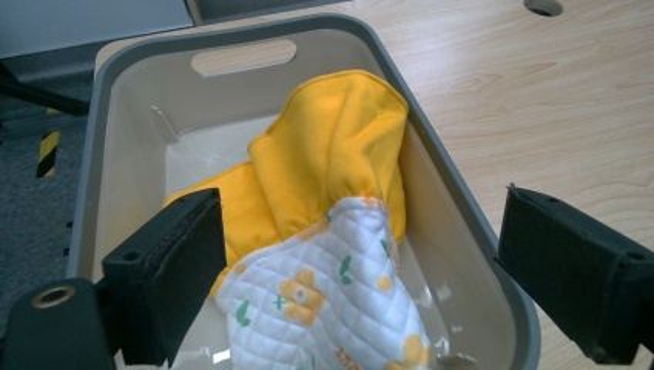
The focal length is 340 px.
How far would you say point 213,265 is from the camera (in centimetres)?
8.8

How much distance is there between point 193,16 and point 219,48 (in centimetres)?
122.7

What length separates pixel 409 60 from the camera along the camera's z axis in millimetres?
371

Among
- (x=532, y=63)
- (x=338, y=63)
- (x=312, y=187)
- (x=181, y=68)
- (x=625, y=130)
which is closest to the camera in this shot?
(x=312, y=187)

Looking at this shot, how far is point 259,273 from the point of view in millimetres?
200

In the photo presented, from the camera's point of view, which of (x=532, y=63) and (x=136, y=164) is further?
(x=532, y=63)

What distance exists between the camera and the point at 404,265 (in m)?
0.241

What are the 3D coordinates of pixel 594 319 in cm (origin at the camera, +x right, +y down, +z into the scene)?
(5.3, 2.7, 6.6)

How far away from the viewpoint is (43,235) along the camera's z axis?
90.7 centimetres

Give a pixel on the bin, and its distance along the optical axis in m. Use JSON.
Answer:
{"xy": [455, 201], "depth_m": 0.181}

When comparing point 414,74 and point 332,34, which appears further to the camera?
point 414,74

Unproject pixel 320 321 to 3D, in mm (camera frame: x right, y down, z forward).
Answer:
(-4, 73, 178)

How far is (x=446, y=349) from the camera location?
209 millimetres

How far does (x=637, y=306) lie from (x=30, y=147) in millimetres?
1429

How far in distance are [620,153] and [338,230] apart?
29.3cm

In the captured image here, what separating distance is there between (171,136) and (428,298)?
0.247 m

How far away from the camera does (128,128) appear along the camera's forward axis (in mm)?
236

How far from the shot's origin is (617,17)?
416mm
